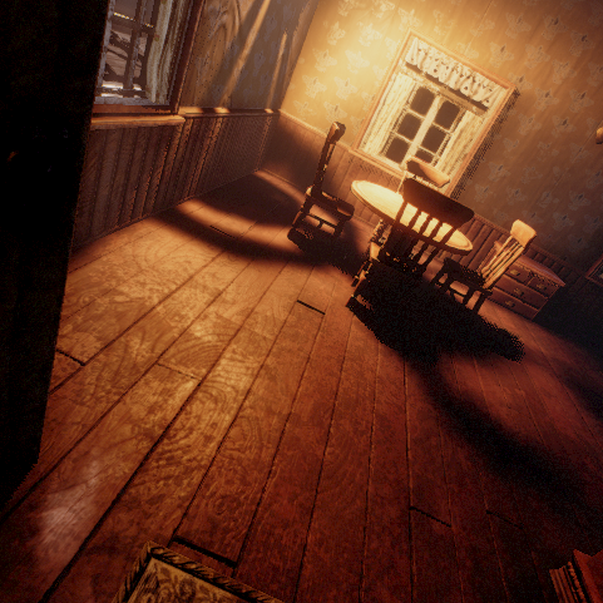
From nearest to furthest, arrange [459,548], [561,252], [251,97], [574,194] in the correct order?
[459,548], [251,97], [574,194], [561,252]

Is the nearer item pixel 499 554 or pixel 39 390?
pixel 39 390

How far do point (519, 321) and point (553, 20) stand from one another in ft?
12.2

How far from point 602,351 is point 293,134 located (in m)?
5.71

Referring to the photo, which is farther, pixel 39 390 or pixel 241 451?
pixel 241 451

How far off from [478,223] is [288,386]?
4.62 metres

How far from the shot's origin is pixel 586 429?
3.42m

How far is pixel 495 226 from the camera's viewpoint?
225 inches

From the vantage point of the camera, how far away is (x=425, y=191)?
9.64 ft

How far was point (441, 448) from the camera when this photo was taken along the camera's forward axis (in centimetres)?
243

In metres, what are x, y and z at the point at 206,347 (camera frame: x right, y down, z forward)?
(-0.54, 0.27, 2.38)

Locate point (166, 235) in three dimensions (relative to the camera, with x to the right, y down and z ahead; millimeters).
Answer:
(-1048, -517, 3296)

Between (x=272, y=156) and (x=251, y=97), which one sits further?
(x=272, y=156)

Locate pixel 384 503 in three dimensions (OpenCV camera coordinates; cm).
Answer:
(41, 100, 192)

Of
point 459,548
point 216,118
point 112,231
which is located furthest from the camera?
point 216,118

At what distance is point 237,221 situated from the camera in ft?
13.4

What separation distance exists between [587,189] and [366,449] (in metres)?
5.32

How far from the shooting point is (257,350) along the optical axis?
2537 millimetres

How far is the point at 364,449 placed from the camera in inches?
85.6

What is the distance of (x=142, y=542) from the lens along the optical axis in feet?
4.67

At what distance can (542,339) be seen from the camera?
16.6 ft

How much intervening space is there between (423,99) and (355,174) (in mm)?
2153

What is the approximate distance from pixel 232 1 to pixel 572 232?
5221 millimetres
